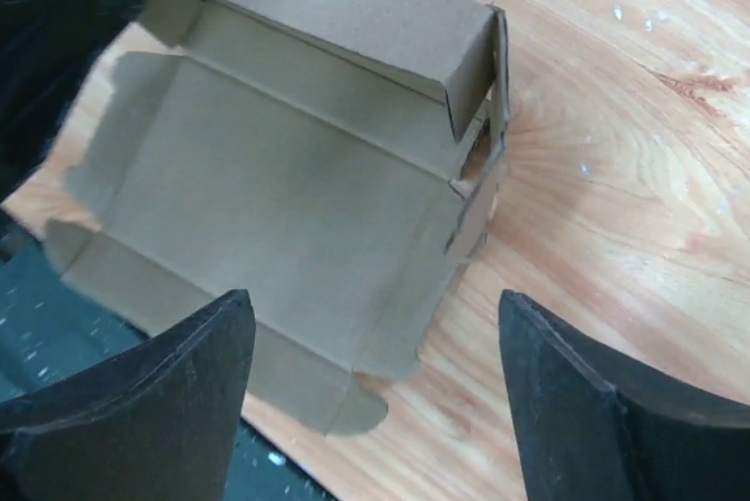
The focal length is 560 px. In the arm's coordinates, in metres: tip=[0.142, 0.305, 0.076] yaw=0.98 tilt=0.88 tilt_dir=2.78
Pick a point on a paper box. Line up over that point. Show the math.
Paper box: at (268, 181)
Spot straight below the gripper: (409, 281)
Error right in the picture ≈ -0.058 m
Error up in the picture ≈ 0.040 m
Picture right, in the arm's axes = (cos(yaw), sin(yaw)) = (cos(0.98), sin(0.98)) = (0.557, 0.830)
Picture up, in the arm's axes = (-sin(yaw), cos(yaw)) = (-0.830, 0.557)
Move = error right × picture right + error up × picture up = -0.058 × (0.557, 0.830) + 0.040 × (-0.830, 0.557) = (-0.066, -0.026) m
Target = tip + move = (0.142, 0.305) + (-0.066, -0.026) = (0.076, 0.279) m
Length of the move = √((-0.066)² + (-0.026)²) = 0.071 m
Lined up before the move (within 0.02 m)? 0.071 ≥ 0.02, so no
